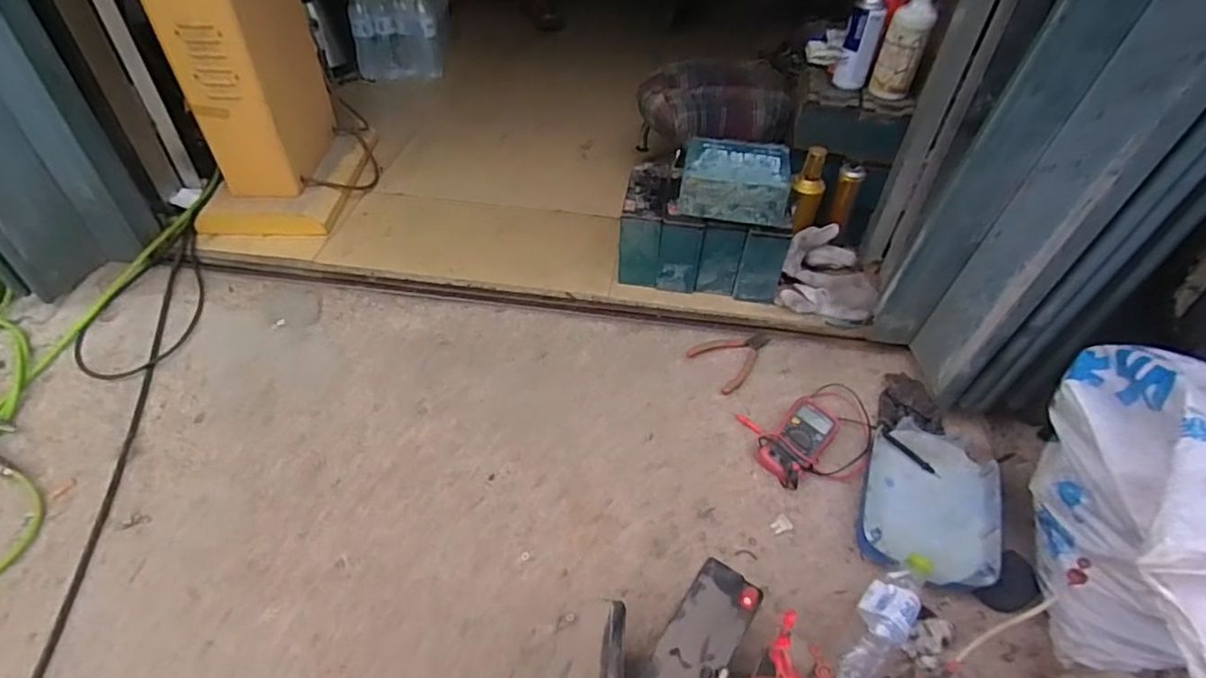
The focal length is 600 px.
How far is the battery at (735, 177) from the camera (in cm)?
104.9
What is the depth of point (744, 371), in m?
1.050
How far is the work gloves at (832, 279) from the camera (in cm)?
114.5
